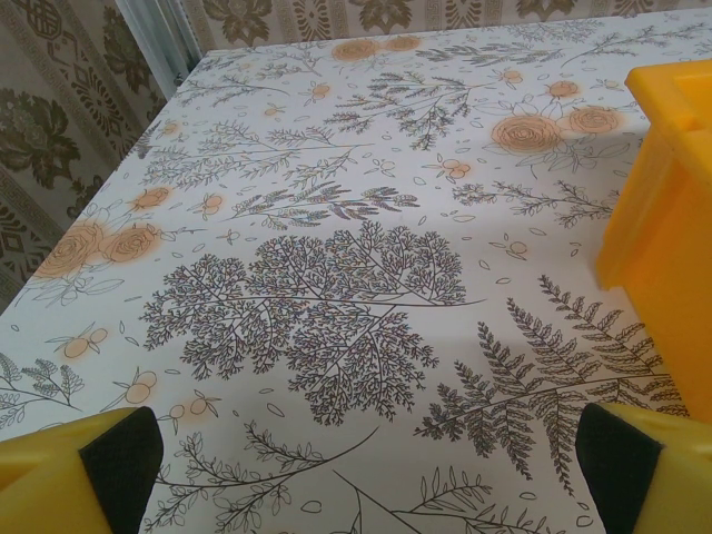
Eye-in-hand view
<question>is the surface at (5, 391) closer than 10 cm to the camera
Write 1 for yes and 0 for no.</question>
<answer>0</answer>
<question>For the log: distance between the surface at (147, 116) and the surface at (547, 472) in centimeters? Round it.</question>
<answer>45 cm.</answer>
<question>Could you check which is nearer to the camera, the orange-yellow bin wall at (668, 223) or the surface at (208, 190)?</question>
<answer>The orange-yellow bin wall at (668, 223).</answer>
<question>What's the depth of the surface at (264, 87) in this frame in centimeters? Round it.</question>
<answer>35 cm.</answer>
